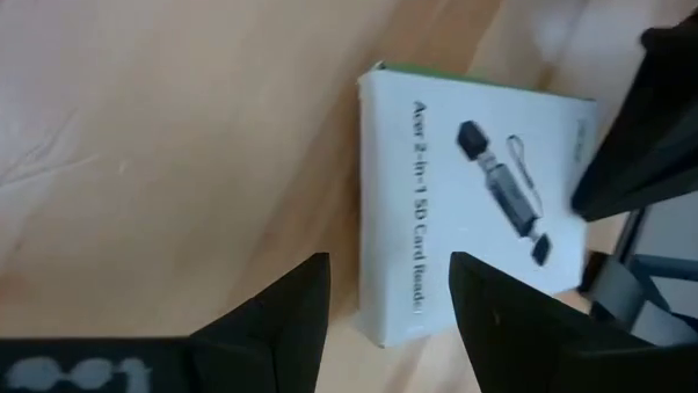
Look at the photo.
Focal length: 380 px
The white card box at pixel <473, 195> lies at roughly 14.0 centimetres from the camera.
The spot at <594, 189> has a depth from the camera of 15.6 centimetres.
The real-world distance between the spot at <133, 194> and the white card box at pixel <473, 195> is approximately 11.1 centimetres.
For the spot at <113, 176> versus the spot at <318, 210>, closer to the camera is the spot at <113, 176>.
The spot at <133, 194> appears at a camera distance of 9.7 centimetres.
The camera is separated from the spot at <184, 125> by 10.1 centimetres.
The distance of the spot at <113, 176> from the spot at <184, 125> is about 2.2 centimetres.
